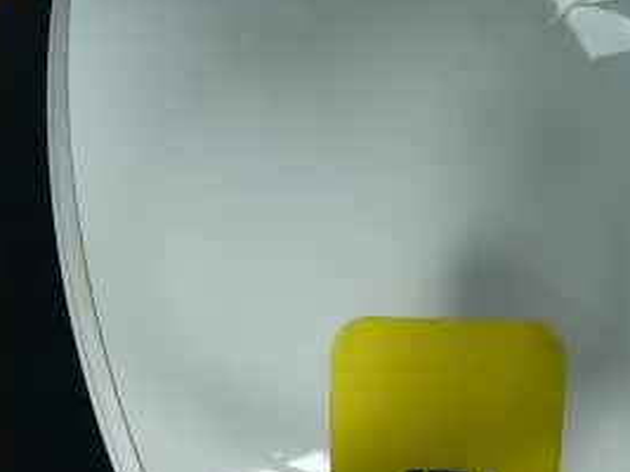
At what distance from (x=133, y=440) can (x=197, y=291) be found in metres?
0.079

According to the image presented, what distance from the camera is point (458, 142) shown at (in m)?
0.218

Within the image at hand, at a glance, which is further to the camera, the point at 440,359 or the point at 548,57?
the point at 548,57

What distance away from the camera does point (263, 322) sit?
0.217m

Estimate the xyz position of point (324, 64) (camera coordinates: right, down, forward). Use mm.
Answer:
(1, -86, 242)

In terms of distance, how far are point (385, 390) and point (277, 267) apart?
0.431ft

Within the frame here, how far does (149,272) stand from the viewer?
23.5 centimetres

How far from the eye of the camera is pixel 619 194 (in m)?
0.196

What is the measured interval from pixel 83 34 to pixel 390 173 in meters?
0.236

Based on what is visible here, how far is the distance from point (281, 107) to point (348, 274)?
3.56 inches

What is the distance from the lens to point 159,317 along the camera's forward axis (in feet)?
0.751

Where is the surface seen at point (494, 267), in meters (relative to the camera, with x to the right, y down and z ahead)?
(0.076, 0.013, 0.201)

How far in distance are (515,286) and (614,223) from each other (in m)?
0.057

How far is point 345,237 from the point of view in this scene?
21.8cm

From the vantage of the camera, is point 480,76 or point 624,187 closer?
point 624,187

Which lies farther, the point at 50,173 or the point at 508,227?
the point at 50,173

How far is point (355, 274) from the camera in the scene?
213 millimetres

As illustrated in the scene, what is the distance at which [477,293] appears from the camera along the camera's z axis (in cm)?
20.0

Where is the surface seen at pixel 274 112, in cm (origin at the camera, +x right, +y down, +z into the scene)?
(-2.2, -6.1, 24.1)

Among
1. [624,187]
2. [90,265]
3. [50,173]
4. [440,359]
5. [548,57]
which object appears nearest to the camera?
[440,359]

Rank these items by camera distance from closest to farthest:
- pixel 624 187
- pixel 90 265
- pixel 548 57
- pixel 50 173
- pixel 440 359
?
pixel 440 359
pixel 624 187
pixel 548 57
pixel 90 265
pixel 50 173

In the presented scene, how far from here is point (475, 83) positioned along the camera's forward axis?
22.4 cm

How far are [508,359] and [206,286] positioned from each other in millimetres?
163
